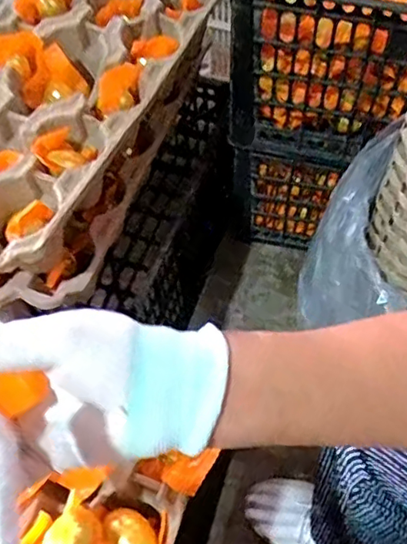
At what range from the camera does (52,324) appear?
291mm

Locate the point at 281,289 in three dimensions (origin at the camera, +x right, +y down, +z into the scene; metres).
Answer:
(0.138, 0.030, 0.974)

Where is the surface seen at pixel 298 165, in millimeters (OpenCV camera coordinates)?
(144, -161, 850)

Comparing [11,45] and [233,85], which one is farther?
[233,85]

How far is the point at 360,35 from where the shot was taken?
0.653 m

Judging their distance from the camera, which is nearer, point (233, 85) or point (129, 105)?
point (129, 105)

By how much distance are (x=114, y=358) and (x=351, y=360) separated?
12.5 centimetres

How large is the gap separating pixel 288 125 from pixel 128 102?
246 mm

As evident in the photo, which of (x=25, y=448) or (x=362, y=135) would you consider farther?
(x=362, y=135)

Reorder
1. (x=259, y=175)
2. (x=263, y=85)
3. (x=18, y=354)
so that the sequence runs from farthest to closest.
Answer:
(x=259, y=175), (x=263, y=85), (x=18, y=354)

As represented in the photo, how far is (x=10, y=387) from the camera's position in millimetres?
282

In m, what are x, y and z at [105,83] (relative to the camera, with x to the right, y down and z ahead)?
(-0.105, -0.204, 0.643)

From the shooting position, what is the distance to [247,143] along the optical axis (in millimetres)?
839

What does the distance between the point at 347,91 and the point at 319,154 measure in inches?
4.49

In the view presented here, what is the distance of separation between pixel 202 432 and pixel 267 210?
27.87 inches

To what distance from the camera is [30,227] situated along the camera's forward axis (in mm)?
563

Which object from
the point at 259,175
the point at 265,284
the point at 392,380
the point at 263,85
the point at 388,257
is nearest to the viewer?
the point at 392,380

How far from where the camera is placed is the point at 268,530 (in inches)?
28.36

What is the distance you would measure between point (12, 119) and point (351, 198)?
0.383m

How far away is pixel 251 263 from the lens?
1010 mm

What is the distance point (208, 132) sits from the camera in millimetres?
944

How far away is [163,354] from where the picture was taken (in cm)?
28.4

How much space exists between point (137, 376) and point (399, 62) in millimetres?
563
